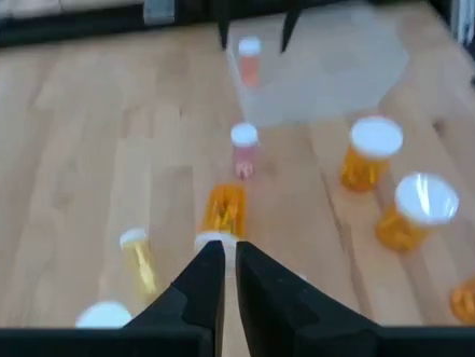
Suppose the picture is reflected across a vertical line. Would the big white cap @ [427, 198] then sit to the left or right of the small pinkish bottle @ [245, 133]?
Left.

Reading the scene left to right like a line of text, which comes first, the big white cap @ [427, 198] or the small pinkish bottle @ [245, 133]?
The small pinkish bottle.

